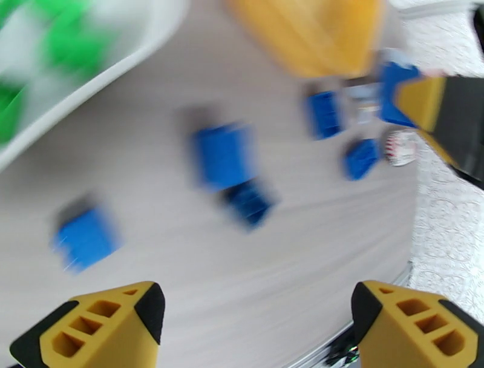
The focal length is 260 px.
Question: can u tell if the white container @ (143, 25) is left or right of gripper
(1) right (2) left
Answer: (2) left

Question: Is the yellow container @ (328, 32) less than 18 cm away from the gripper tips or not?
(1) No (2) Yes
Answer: (1) No

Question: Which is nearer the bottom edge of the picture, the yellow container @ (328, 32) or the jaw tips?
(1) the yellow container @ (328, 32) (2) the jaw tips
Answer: (2) the jaw tips

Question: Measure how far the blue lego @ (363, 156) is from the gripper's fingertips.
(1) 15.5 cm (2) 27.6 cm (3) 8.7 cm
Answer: (2) 27.6 cm

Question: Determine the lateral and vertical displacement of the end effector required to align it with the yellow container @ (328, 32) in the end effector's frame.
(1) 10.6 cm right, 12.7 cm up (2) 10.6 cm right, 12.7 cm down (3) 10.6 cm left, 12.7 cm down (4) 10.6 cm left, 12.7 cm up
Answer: (1) 10.6 cm right, 12.7 cm up

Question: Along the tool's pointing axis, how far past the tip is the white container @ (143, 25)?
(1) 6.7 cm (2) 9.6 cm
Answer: (2) 9.6 cm

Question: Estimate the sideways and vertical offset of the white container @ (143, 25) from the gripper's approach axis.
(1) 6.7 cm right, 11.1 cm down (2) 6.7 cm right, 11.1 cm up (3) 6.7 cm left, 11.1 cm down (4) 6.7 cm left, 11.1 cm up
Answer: (4) 6.7 cm left, 11.1 cm up

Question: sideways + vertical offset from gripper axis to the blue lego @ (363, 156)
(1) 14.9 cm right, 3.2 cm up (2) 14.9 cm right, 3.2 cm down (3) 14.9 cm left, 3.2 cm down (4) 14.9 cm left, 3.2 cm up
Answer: (2) 14.9 cm right, 3.2 cm down

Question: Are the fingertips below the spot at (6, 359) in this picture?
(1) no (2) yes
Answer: (1) no

